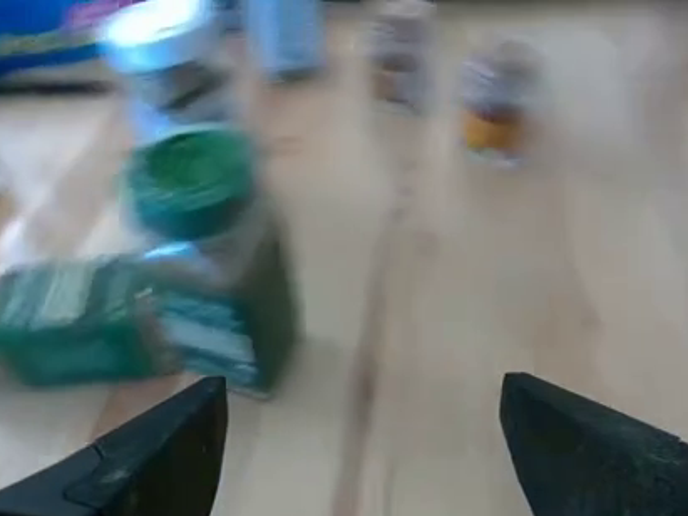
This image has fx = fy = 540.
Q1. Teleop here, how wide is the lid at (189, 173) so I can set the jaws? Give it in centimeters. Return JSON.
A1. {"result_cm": 3.7}

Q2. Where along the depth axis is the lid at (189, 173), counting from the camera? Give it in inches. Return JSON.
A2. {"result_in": 6.5}

